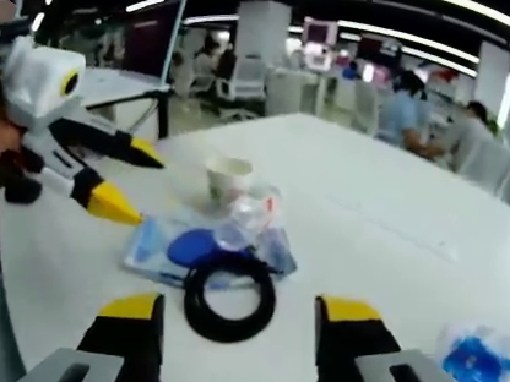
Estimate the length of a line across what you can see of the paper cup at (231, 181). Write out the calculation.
Real size ≈ 6.4 cm
Endpoints: (209, 181), (251, 181)
Size in pixels = 251 - 209 = 42 px
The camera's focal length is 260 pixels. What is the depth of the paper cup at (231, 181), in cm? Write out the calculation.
Depth = focal length · real size / size in pixels = 260 · 6.4 / 42 = 39.6 cm
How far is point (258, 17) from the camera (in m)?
4.854
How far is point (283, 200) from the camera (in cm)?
47.9
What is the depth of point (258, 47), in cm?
509.0
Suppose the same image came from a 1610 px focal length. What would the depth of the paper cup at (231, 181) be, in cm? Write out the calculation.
Depth = focal length · real size / size in pixels = 1610 · 6.4 / 42 = 245.3 cm
